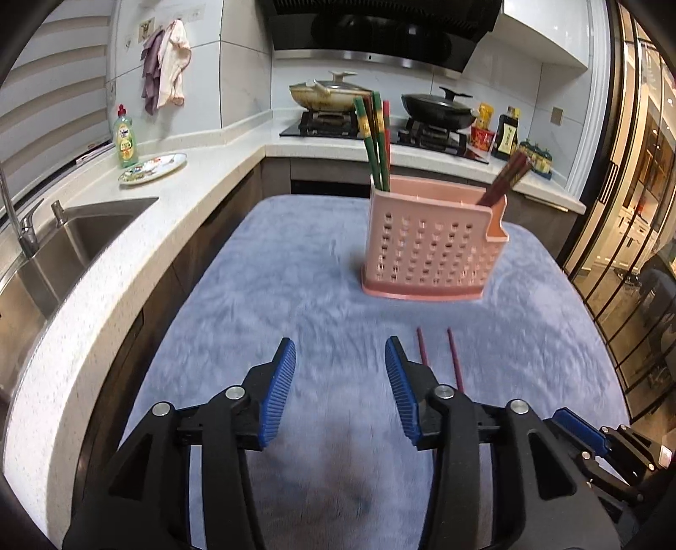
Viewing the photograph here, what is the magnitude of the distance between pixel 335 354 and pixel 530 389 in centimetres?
24.9

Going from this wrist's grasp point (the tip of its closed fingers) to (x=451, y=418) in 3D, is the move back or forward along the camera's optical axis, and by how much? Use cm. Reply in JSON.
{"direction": "back", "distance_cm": 6.9}

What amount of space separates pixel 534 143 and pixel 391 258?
1349 mm

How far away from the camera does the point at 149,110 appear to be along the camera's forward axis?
1.832 feet

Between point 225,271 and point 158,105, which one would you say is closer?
point 225,271

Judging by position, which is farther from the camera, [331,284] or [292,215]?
[292,215]

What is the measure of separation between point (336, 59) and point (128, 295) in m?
1.277

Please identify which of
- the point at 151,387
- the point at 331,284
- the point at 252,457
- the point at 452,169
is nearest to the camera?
the point at 252,457

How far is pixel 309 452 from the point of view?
19.4cm

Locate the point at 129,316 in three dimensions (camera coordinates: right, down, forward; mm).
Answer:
(-251, 50, 234)

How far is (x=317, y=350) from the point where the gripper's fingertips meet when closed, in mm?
159

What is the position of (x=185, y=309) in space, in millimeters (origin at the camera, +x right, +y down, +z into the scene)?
(-208, 47, 307)

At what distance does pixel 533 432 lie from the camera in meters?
0.049

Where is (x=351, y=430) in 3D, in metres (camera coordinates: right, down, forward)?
(0.012, 0.146, 0.212)

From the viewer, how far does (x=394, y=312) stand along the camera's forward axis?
32.6 cm

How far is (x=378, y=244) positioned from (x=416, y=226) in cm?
4.9

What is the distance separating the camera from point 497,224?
12.13 inches

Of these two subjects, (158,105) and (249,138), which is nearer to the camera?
(158,105)

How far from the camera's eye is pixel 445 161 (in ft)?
2.338

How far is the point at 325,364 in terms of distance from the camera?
10.49 inches

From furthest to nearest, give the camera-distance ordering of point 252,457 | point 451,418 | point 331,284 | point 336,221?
point 336,221 > point 331,284 > point 252,457 > point 451,418

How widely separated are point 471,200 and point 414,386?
0.307 metres

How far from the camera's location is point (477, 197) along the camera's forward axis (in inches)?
11.98

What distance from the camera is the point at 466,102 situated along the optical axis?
1019 mm

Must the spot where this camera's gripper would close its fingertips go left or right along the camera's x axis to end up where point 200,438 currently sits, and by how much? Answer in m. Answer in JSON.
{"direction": "left", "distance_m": 0.043}

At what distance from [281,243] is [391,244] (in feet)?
0.681

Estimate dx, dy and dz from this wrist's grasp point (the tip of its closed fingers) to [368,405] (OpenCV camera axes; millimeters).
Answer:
(30, 94, 102)
